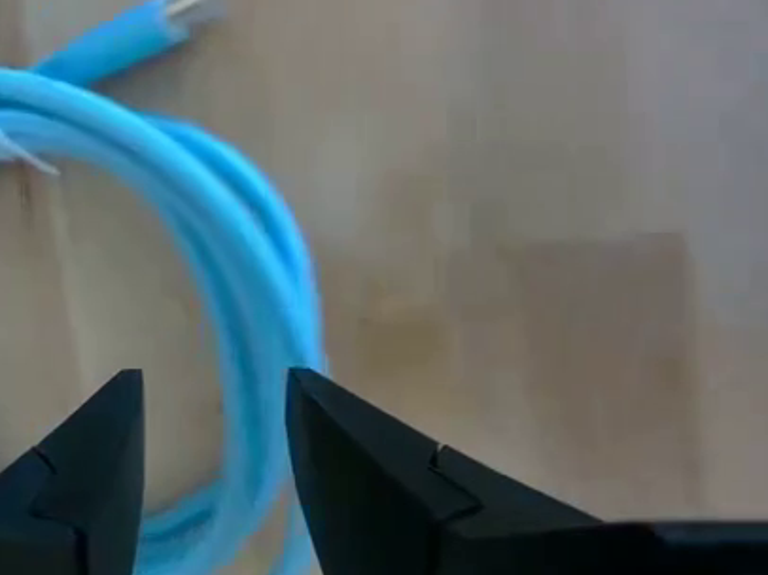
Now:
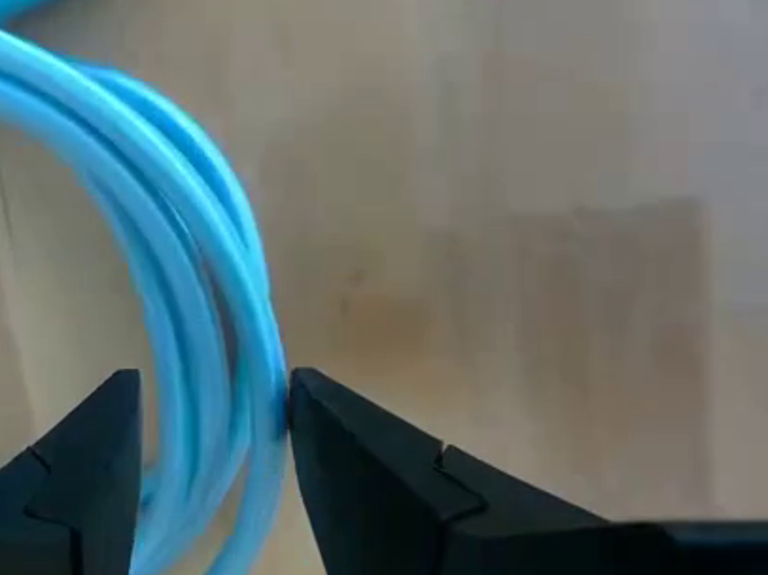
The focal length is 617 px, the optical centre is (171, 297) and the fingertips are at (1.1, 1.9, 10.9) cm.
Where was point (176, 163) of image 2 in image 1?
[235, 200]
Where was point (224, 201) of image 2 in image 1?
[272, 232]
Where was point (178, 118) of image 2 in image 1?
[237, 161]
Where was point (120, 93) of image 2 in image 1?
[190, 142]
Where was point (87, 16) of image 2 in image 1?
[166, 78]
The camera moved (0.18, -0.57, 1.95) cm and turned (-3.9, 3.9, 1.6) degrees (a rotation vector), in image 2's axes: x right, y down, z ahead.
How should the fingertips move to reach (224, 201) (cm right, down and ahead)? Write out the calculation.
In image 1: (272, 232)
Lens distortion: small
With the camera's turn undone = (272, 232) rotated by (3.9, -3.9, -1.6) degrees = (228, 188)
Shift in y = 188 - 201 = -13 px
Pixels from centre = 188 - 297 = -109 px
Depth = (focal length × move down - pixels from centre × move ahead) / shift = (617 × (-0.57) - (-109) × 1.95) / (-13) = (-351.69 - (-212.55)) / (-13) = -139.14 / (-13) = 10.7 cm
Right of the camera = (x - centre x) × depth / focal length = (224 - 171) × 10.7 / 617 = 0.9 cm
Down from the camera = (y - centre y) × depth / focal length = (201 - 297) × 10.7 / 617 = -1.7 cm
From the fingertips = (right, down, depth) - fingertips = (0.9, -1.7, 10.7) - (1.1, 1.9, 10.9) = (-0.2, -3.6, -0.2) cm
Would closing now pinch that exact spot? no
